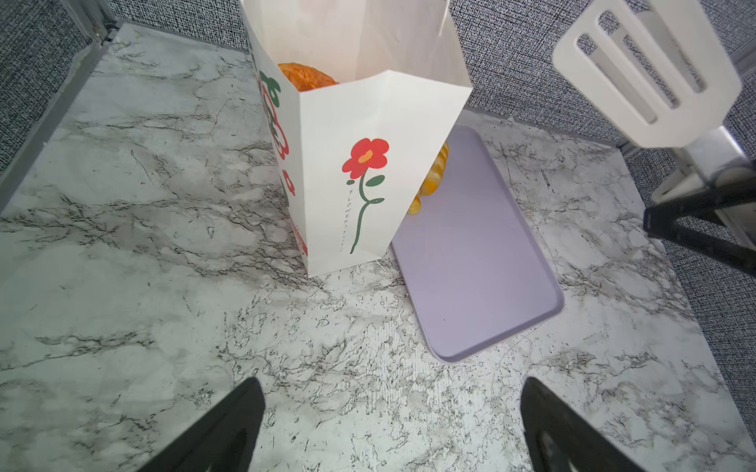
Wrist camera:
How much more must the gripper move forward for its fingers to be level with the lilac tray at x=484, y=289? Say it as you would aloud.
Answer: two hundred eighty-four millimetres
So is the lilac tray left of the fingers, or right of them?
Answer: right
Are the gripper fingertips closer than 300 millimetres to the white paper bag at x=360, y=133?
Answer: yes
